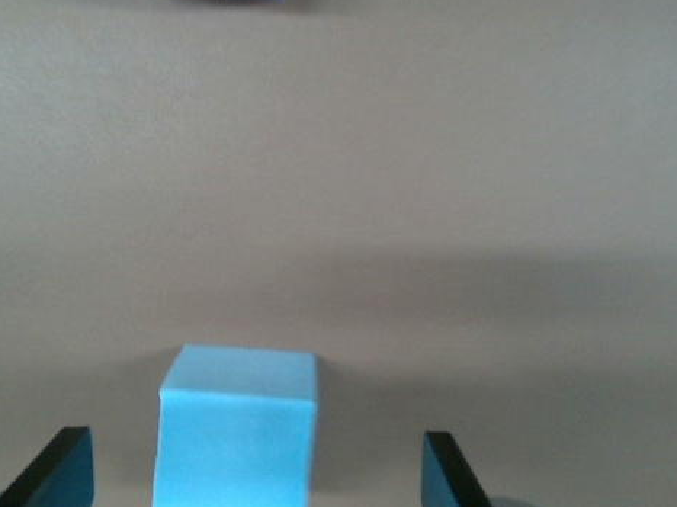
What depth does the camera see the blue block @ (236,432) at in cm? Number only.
21.3
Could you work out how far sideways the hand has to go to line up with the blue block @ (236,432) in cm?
left by 1.3
